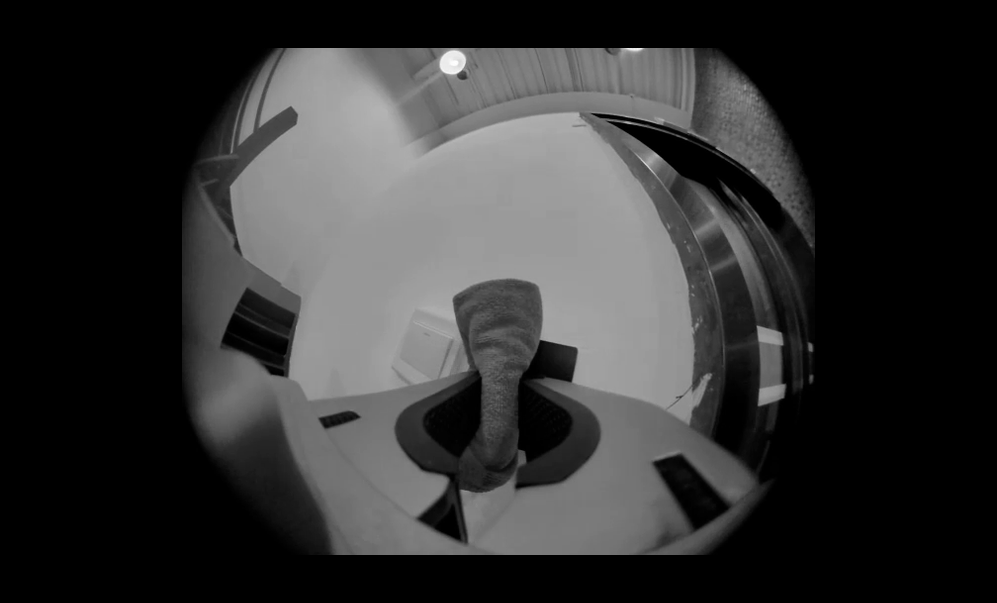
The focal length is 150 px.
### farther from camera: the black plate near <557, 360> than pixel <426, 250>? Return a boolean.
false

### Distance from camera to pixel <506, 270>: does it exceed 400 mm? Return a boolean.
false

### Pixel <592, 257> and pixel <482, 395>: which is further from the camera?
pixel <592, 257>

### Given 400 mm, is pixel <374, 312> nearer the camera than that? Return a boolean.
true

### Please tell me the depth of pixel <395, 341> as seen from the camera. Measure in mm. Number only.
163

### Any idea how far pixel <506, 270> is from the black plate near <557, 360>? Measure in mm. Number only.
102

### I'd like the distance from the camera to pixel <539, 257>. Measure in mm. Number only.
155

